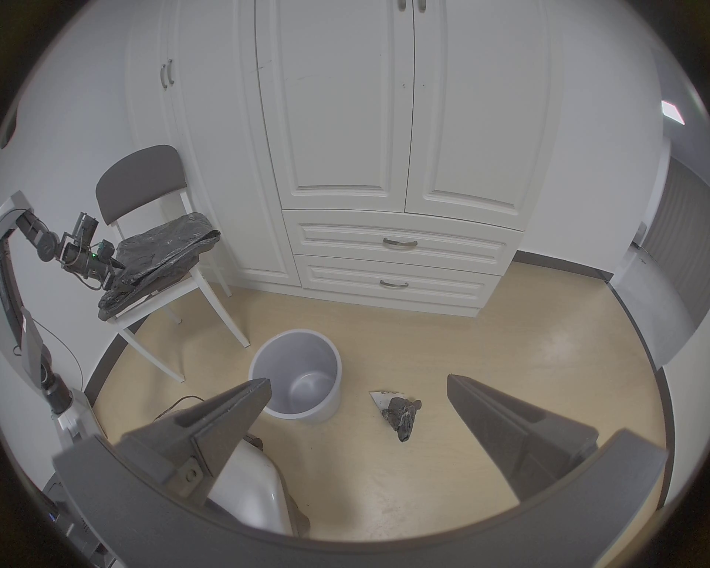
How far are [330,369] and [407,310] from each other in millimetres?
434

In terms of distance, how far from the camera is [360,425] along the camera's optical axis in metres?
0.51

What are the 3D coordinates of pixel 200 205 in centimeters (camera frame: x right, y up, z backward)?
(-64.5, 33.0, -63.3)

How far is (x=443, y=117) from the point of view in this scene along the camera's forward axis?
0.34 meters

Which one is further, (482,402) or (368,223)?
(368,223)

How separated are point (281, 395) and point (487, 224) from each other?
82.2 cm

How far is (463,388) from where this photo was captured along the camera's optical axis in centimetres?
7.6

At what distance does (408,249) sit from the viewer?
0.61 meters

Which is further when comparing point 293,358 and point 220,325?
point 220,325

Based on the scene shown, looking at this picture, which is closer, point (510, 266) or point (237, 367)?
point (237, 367)

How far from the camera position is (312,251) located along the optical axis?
27.47 inches

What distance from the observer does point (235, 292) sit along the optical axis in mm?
954

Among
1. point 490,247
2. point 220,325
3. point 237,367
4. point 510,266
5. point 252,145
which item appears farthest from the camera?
point 510,266

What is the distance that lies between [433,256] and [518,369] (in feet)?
1.90

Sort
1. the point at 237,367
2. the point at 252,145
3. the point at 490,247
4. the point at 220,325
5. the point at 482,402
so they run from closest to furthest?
the point at 482,402 → the point at 252,145 → the point at 490,247 → the point at 237,367 → the point at 220,325

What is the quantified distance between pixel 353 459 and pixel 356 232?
2.277 feet

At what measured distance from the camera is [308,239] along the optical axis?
2.187ft

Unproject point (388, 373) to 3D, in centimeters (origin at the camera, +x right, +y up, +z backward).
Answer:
(12.0, -31.1, -63.3)

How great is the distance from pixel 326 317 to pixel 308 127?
2.269 feet

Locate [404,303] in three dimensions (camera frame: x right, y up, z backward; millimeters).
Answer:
(211, -79, -801)

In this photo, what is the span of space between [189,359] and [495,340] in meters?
1.34

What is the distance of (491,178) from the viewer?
1.329 feet

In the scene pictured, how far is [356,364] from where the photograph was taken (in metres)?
0.66
